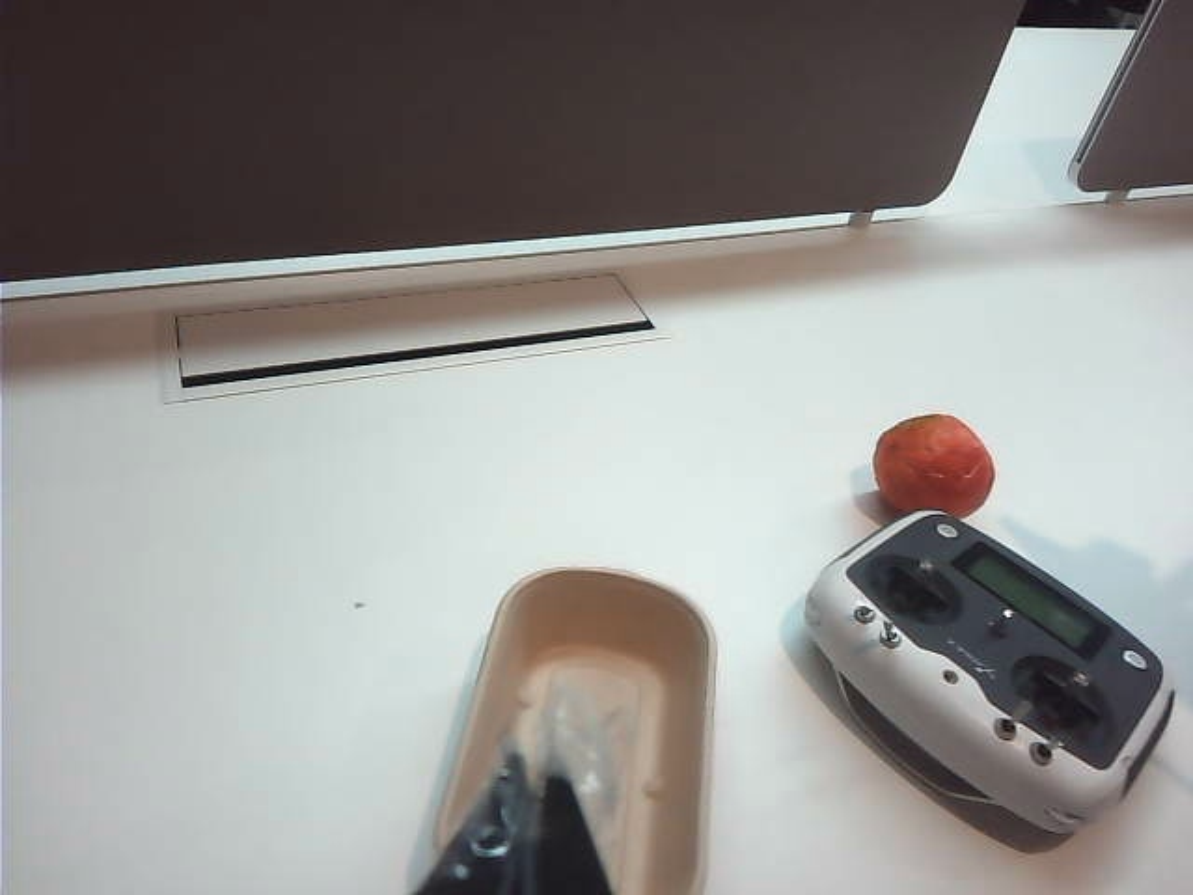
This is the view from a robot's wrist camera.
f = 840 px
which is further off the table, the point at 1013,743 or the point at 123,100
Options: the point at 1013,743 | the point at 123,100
the point at 123,100
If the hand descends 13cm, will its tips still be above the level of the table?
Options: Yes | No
Yes
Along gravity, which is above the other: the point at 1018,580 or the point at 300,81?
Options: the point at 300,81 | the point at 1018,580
the point at 300,81
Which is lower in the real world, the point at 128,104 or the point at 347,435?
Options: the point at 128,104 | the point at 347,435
the point at 347,435
